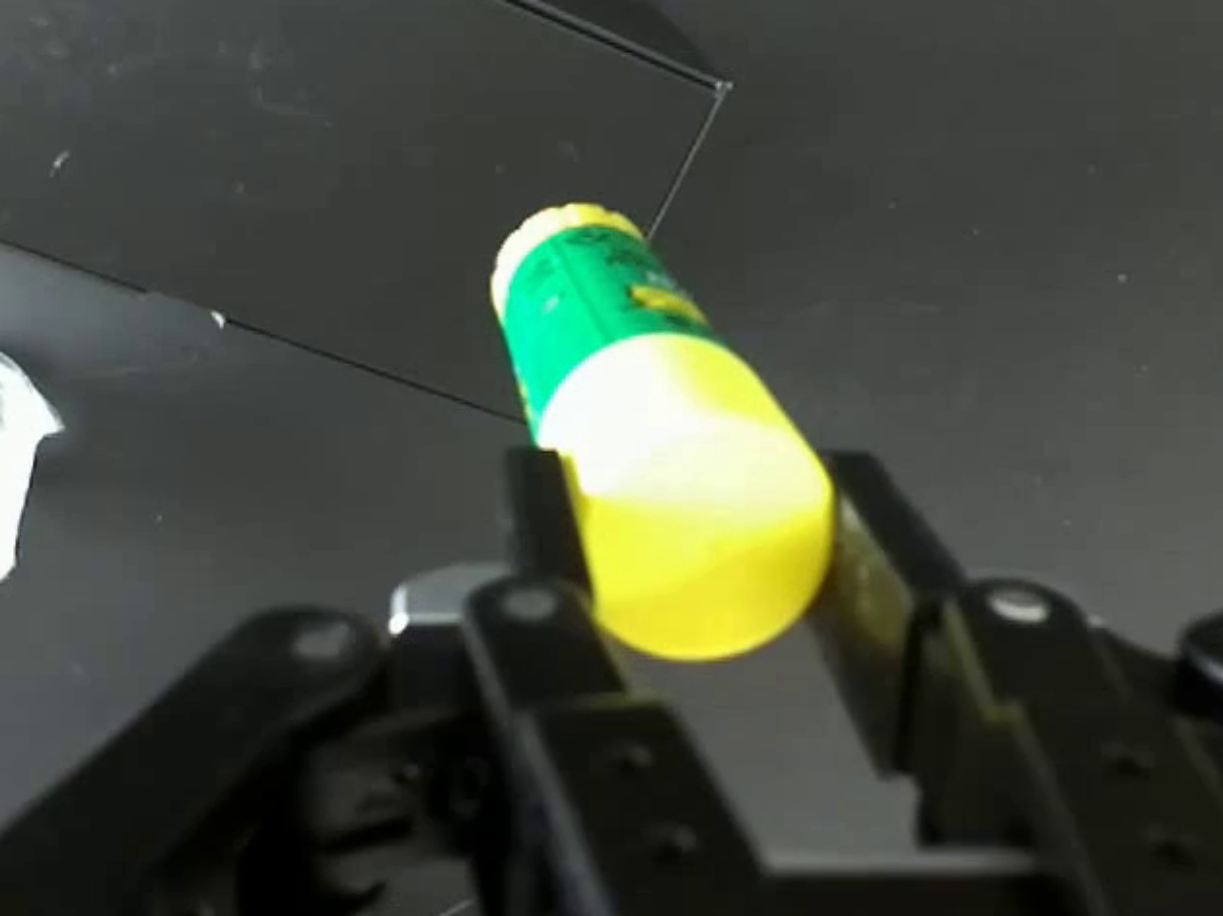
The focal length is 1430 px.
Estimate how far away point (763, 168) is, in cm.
42.2
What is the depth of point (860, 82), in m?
0.411
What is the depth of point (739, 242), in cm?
43.1
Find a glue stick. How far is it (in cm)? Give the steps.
Pixel: (671, 434)
Opposite edges: (563, 458), (765, 388)
Size in pixels = √((765 - 563)² + (458 - 388)²) = 214 px
True size ≈ 2.6 cm
Distance from the camera = focal length · true size / size in pixels = 1430 · 2.6 / 214 = 17.4 cm
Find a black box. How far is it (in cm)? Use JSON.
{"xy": [170, 61], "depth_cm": 31.7}
